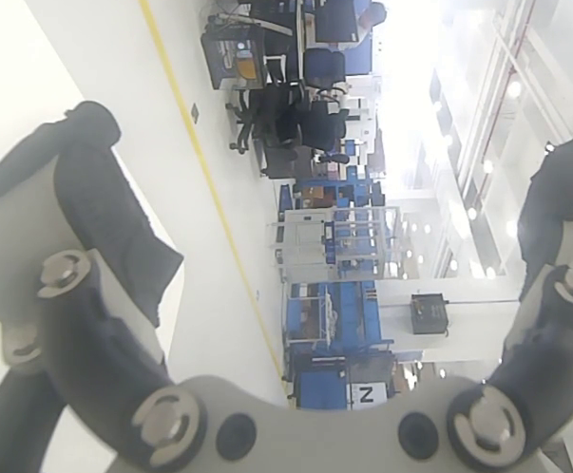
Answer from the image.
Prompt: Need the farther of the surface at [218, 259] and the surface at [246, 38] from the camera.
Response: It would be the surface at [218, 259].

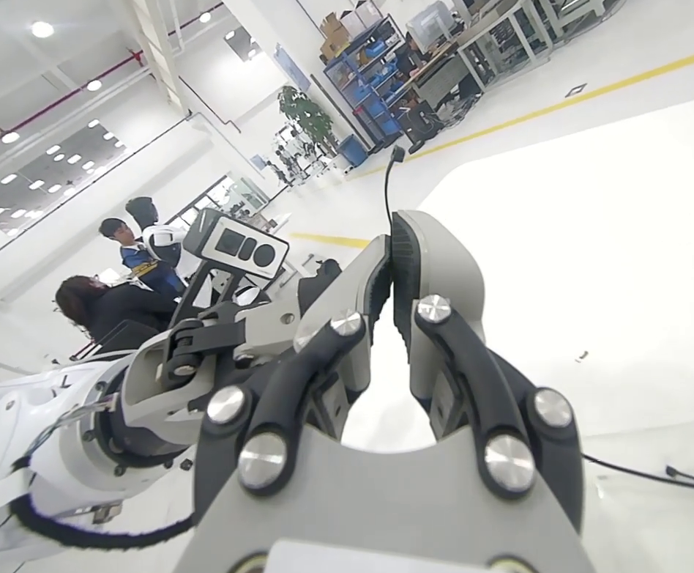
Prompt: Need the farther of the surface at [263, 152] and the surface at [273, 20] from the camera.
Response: It would be the surface at [263, 152].

